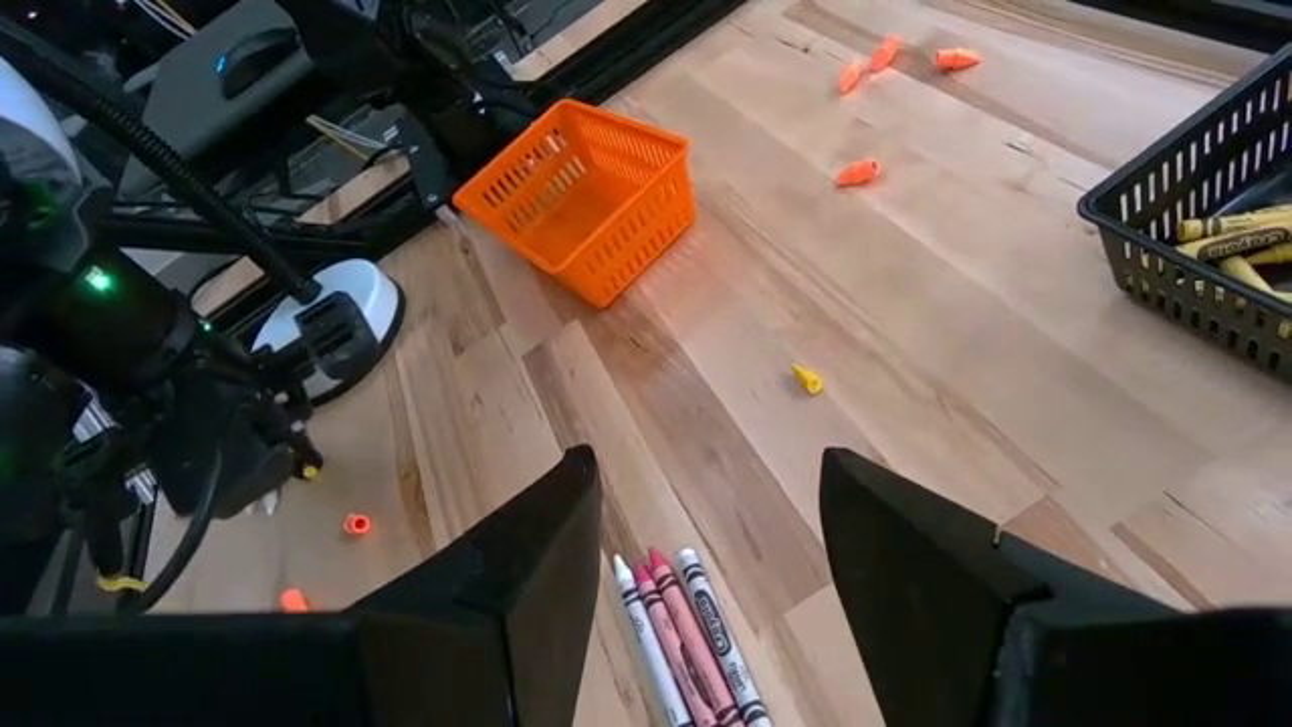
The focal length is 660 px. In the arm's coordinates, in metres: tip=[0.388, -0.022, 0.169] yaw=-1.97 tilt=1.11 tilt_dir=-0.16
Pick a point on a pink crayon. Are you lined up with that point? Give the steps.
Pink crayon: pixel (715, 689)
Where the gripper would land if lowered vertically: (901, 706)
Error right in the image ≈ -0.067 m
Error up in the image ≈ 0.011 m
Image right, in the arm's axes = (cos(yaw), sin(yaw)) = (cos(-1.97), sin(-1.97)) = (-0.389, -0.921)
Image up, in the arm's axes = (-sin(yaw), cos(yaw)) = (0.921, -0.389)
Move = error right * image right + error up * image up = -0.067 * (-0.389, -0.921) + 0.011 * (0.921, -0.389) = (0.036, 0.057) m
New position = tip + move = (0.388, -0.022) + (0.036, 0.057) = (0.424, 0.035) m
Length of the move = sqrt(0.036^2 + 0.057^2) = 0.067 m
Lined up (within 0.02 m)? 0.067 >= 0.02, so no
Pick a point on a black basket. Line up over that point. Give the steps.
Black basket: pixel (1214, 170)
Where the gripper would land if lowered vertically: (901, 706)
Error right in the image ≈ 0.174 m
Error up in the image ≈ 0.180 m
Image right, in the arm's axes = (cos(yaw), sin(yaw)) = (cos(-1.97), sin(-1.97)) = (-0.389, -0.921)
Image up, in the arm's axes = (-sin(yaw), cos(yaw)) = (0.921, -0.389)
Move = error right * image right + error up * image up = 0.174 * (-0.389, -0.921) + 0.180 * (0.921, -0.389) = (0.098, -0.230) m
New position = tip + move = (0.388, -0.022) + (0.098, -0.230) = (0.486, -0.252) m
Length of the move = sqrt(0.098^2 + (-0.230)^2) = 0.250 m
Already lined up (within 0.02 m)? 0.250 >= 0.02, so no
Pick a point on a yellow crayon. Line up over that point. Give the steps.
Yellow crayon: pixel (1232, 223)
Where the gripper would land if lowered vertically: (901, 706)
Error right in the image ≈ 0.173 m
Error up in the image ≈ 0.160 m
Image right, in the arm's axes = (cos(yaw), sin(yaw)) = (cos(-1.97), sin(-1.97)) = (-0.389, -0.921)
Image up, in the arm's axes = (-sin(yaw), cos(yaw)) = (0.921, -0.389)
Move = error right * image right + error up * image up = 0.173 * (-0.389, -0.921) + 0.160 * (0.921, -0.389) = (0.080, -0.222) m
New position = tip + move = (0.388, -0.022) + (0.080, -0.222) = (0.468, -0.244) m
Length of the move = sqrt(0.080^2 + (-0.222)^2) = 0.236 m
Already lined up (within 0.02 m)? 0.236 >= 0.02, so no
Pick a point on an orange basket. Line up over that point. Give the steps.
Orange basket: pixel (580, 194)
Where the gripper would land if lowered vertically: (901, 706)
Error right in the image ≈ -0.151 m
Error up in the image ≈ 0.361 m
Image right, in the arm's axes = (cos(yaw), sin(yaw)) = (cos(-1.97), sin(-1.97)) = (-0.389, -0.921)
Image up, in the arm's axes = (-sin(yaw), cos(yaw)) = (0.921, -0.389)
Move = error right * image right + error up * image up = -0.151 * (-0.389, -0.921) + 0.361 * (0.921, -0.389) = (0.391, -0.001) m
New position = tip + move = (0.388, -0.022) + (0.391, -0.001) = (0.779, -0.023) m
Length of the move = sqrt(0.391^2 + (-0.001)^2) = 0.391 m
Already lined up (within 0.02 m)? 0.391 >= 0.02, so no
